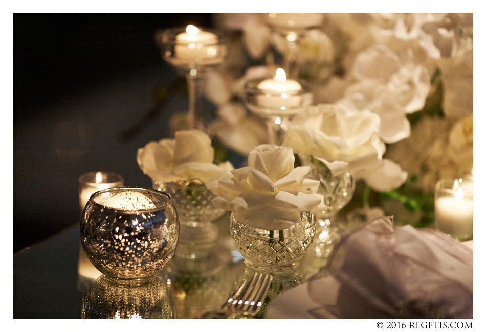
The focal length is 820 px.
From where this photo was taken, how far away is the white flower arrangement at (269, 190)?
(a) 64.8 cm
(b) 39.8 cm
Answer: a
How broad is the white flower arrangement at (269, 190)?
(a) 8.1 cm
(b) 4.1 cm
Answer: a
The silver fork width?
(a) 1.3 cm
(b) 2.4 cm
Answer: b
Edge to edge, how wide is the mercury glass votive holder at (129, 231)?
(a) 1.9 cm
(b) 7.8 cm
(c) 3.8 cm
Answer: b
What width must the gripper clear to close on the tall glass candlestick at (193, 60)?
(a) 2.3 cm
(b) 3.9 cm
(c) 1.3 cm
(d) 6.7 cm
Answer: d
